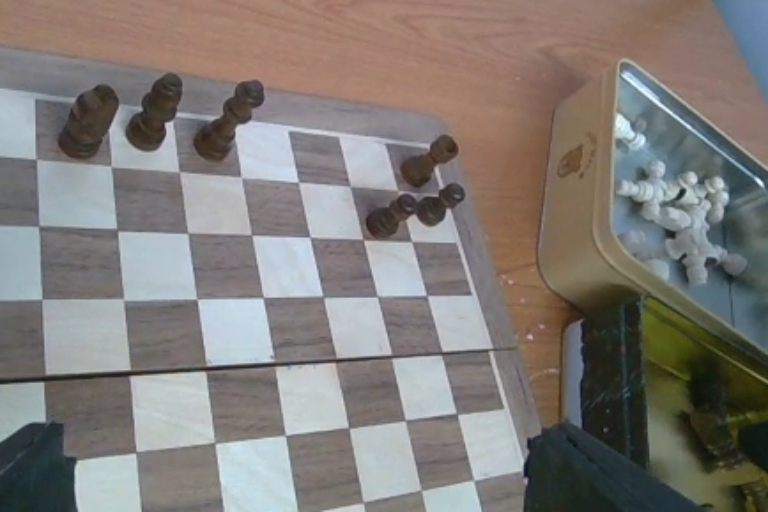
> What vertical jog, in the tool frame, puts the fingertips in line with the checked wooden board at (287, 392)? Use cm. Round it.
11 cm down.
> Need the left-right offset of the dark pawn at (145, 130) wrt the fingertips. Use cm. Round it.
7 cm to the left.
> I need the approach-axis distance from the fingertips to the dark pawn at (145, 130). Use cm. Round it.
21 cm.
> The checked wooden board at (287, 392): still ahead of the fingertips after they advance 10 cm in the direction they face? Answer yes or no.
Yes.
